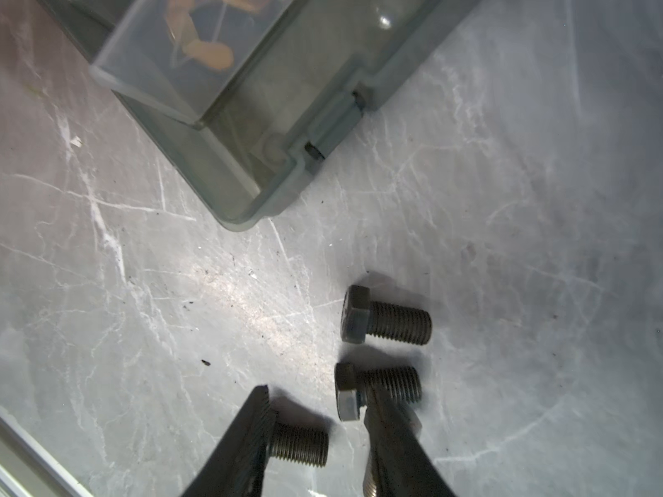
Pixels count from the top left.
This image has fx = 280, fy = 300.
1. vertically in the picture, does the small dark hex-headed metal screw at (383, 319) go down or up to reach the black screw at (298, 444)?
Down.
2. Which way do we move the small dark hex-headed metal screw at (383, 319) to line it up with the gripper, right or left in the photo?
Left.
